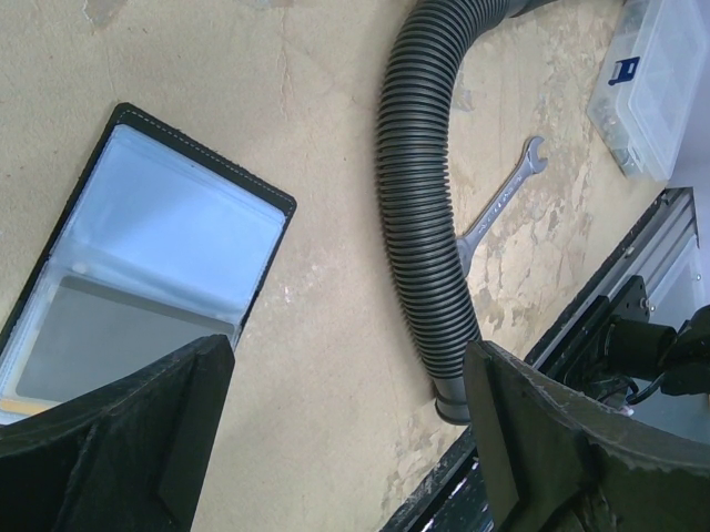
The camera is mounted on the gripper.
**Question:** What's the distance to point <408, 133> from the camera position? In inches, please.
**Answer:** approximately 11.7 in

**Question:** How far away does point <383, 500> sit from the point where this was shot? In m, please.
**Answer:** approximately 0.356 m

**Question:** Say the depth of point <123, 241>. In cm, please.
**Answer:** approximately 22.9 cm

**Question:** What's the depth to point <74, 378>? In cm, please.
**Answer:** approximately 21.6 cm

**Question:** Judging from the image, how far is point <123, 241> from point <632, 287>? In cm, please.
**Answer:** approximately 55.3 cm

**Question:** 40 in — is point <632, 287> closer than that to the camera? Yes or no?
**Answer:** yes

